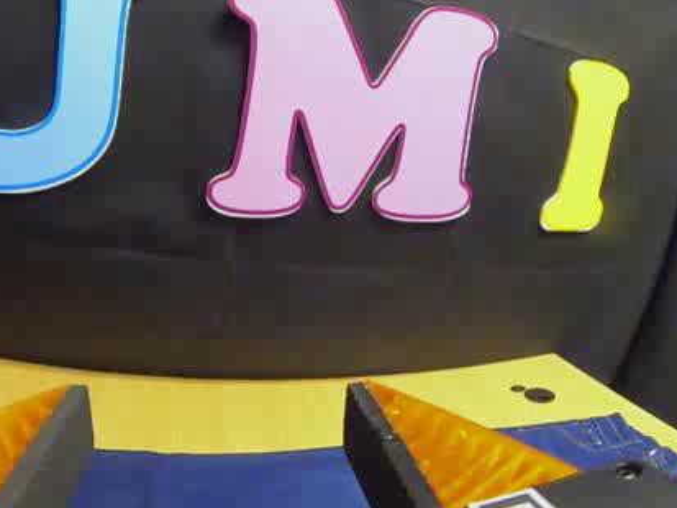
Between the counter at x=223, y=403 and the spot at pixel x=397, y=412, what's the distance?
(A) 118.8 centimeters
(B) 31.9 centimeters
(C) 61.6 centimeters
(C)
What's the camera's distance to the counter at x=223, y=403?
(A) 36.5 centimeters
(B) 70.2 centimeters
(B)
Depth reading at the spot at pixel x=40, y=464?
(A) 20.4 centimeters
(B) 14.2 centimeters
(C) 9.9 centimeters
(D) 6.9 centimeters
(C)
